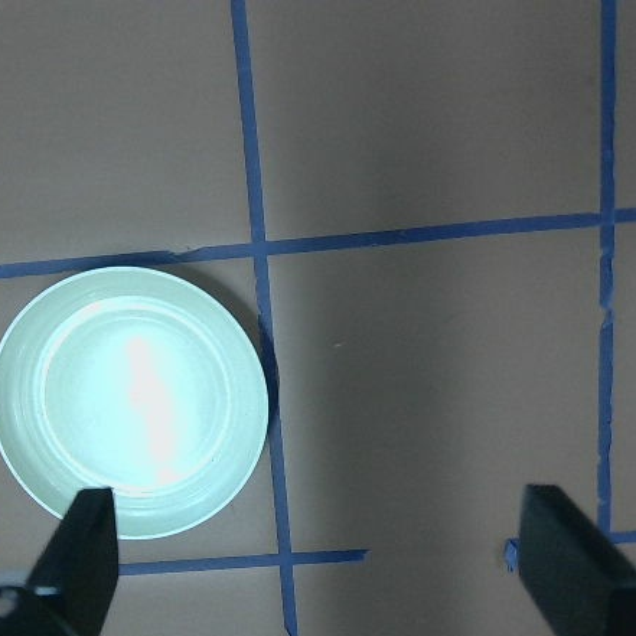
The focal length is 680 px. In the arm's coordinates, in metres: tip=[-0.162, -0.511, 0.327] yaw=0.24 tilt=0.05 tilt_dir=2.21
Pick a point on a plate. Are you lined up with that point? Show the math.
Plate: pixel (127, 388)
Spot straight below the gripper: (304, 327)
Gap right in the image ~ -0.128 m
Gap up in the image ~ -0.043 m
Image right, in the arm's axes = (cos(yaw), sin(yaw)) = (cos(0.24), sin(0.24)) = (0.971, 0.238)
Image up, in the arm's axes = (-sin(yaw), cos(yaw)) = (-0.238, 0.971)
Move = gap right * image right + gap up * image up = -0.128 * (0.971, 0.238) + (-0.043) * (-0.238, 0.971) = (-0.114, -0.072) m
New position = tip + move = (-0.162, -0.511) + (-0.114, -0.072) = (-0.276, -0.583) m
Length of the move = sqrt((-0.114)**2 + (-0.072)**2) = 0.135 m
Lined up (within 0.02 m)? 0.135 >= 0.02, so no
